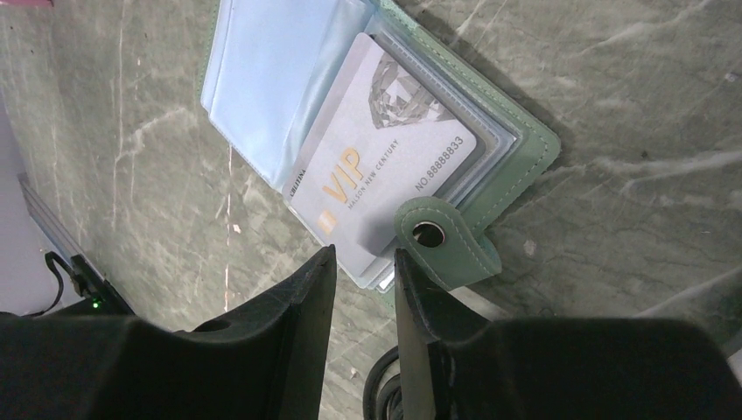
Q: gap between jaw tips and the card holder located at 459,260? Don't use digits.
A: Thirty-nine millimetres.
